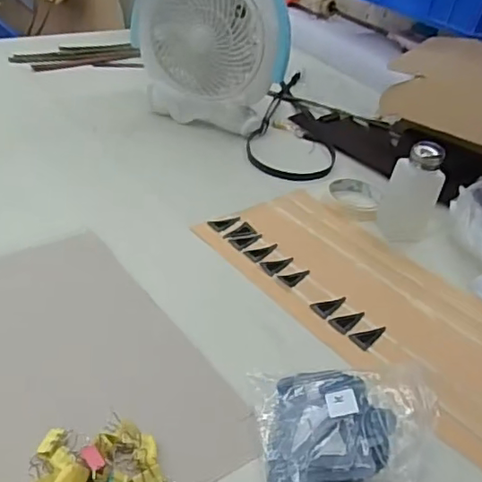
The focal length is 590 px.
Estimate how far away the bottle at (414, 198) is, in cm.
77.4
